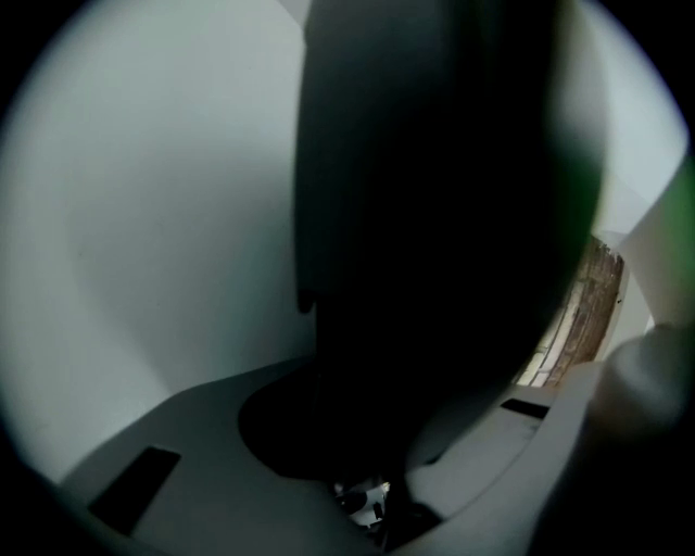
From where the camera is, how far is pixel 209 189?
51mm

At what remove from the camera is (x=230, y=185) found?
5.7 cm

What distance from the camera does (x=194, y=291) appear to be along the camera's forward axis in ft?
0.176

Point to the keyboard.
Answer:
[434,196]
